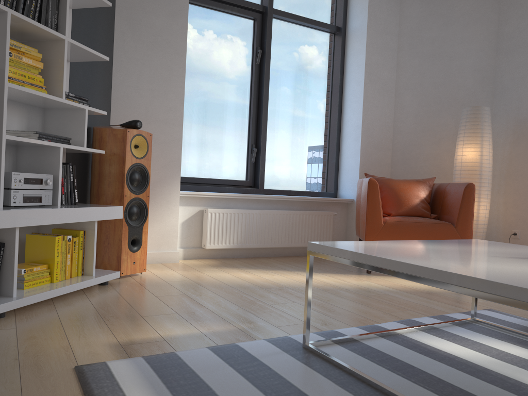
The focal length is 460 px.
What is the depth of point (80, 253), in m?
2.767
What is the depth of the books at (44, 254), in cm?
258.2
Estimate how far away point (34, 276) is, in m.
2.418
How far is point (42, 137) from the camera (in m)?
2.566
